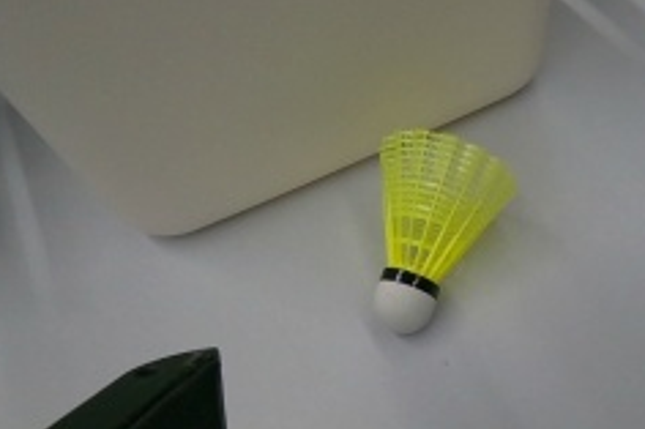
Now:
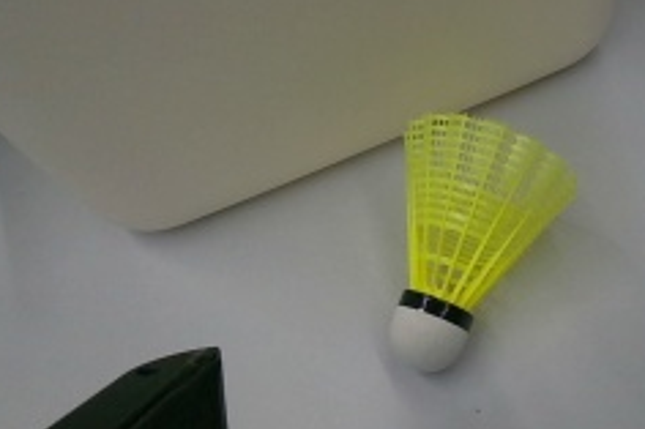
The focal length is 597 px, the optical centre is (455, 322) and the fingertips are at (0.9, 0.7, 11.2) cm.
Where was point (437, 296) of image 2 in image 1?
[410, 270]
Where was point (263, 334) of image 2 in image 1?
[268, 320]
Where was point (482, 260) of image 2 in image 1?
[444, 242]
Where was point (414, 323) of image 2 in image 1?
[392, 292]
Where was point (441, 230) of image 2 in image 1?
[411, 220]
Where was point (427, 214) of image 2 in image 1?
[400, 208]
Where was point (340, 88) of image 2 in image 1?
[327, 114]
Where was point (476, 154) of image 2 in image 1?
[436, 159]
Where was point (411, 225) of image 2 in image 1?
[387, 218]
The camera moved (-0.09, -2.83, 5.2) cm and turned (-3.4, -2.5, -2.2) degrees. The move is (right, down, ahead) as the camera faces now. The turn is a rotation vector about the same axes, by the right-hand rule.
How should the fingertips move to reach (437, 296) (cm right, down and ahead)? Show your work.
In image 1: (410, 270)
Lens distortion: small
With the camera's turn undone = (410, 270) rotated by (3.4, 2.5, 2.2) degrees = (439, 233)
Disparity in y = 233 - 296 = -63 px
Pixels from centre = 233 - 322 = -89 px
Depth = (focal length * move down - pixels from centre * move ahead) / disparity = (597 * (-2.83) - (-89) * 5.2) / (-63) = (-1689.51 - (-462.8)) / (-63) = -1226.71 / (-63) = 19.5 cm
Right of the camera = (x - centre x) * depth / focal length = (437 - 455) * 19.5 / 597 = -0.6 cm
Down from the camera = (y - centre y) * depth / focal length = (296 - 322) * 19.5 / 597 = -0.8 cm
From the fingertips = (right, down, depth) - fingertips = (-0.6, -0.8, 19.5) - (0.9, 0.7, 11.2) = (-1.5, -1.5, 8.3) cm
Is that point where the fingertips would close? no
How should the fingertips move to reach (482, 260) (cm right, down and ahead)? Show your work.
In image 1: (444, 242)
Lens distortion: small
With the camera's turn undone = (444, 242) rotated by (3.4, 2.5, 2.2) degrees = (474, 206)
Disparity in y = 206 - 260 = -54 px
Pixels from centre = 206 - 322 = -116 px
Depth = (focal length * move down - pixels from centre * move ahead) / disparity = (597 * (-2.83) - (-116) * 5.2) / (-54) = (-1689.51 - (-603.2)) / (-54) = -1086.31 / (-54) = 20.1 cm
Right of the camera = (x - centre x) * depth / focal length = (482 - 455) * 20.1 / 597 = 0.9 cm
Down from the camera = (y - centre y) * depth / focal length = (260 - 322) * 20.1 / 597 = -2.1 cm
From the fingertips = (right, down, depth) - fingertips = (0.9, -2.1, 20.1) - (0.9, 0.7, 11.2) = (0.0, -2.8, 8.9) cm
Is that point where the fingertips would close? no
